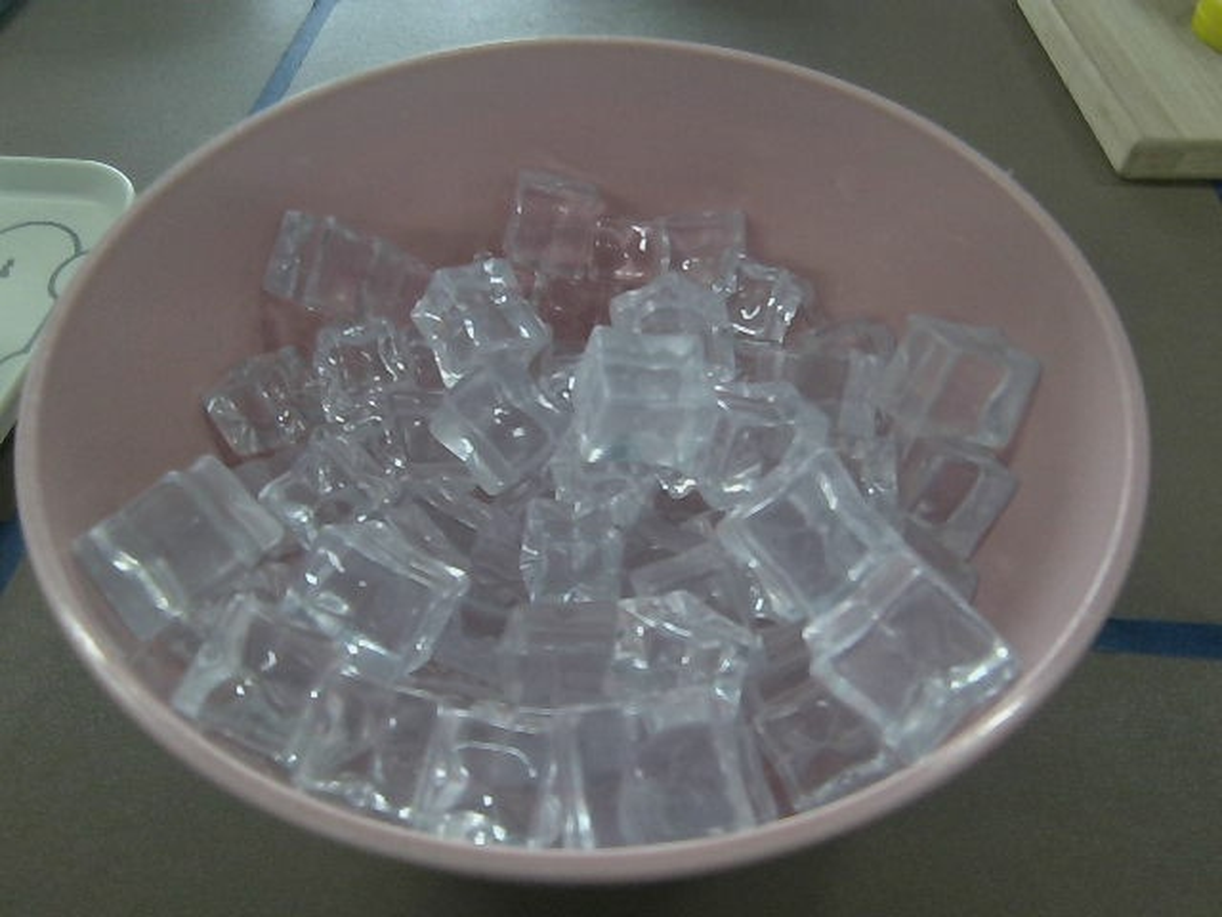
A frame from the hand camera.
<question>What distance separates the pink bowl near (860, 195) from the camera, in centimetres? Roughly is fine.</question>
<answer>Approximately 21 centimetres.</answer>
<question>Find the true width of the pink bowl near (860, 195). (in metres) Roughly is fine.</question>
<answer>Approximately 0.19 metres.</answer>
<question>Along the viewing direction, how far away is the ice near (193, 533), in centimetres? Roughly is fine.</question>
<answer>Approximately 15 centimetres.</answer>
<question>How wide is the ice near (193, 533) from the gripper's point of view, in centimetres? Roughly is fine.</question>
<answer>Approximately 3 centimetres.</answer>
